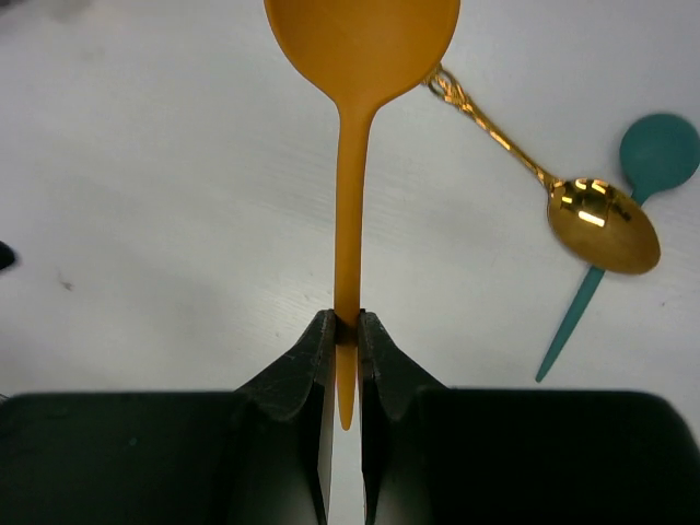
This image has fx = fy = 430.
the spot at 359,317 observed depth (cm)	13.6
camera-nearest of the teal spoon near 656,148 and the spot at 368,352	spot at 368,352
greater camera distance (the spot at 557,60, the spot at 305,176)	spot at 305,176
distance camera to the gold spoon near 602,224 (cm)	23.7
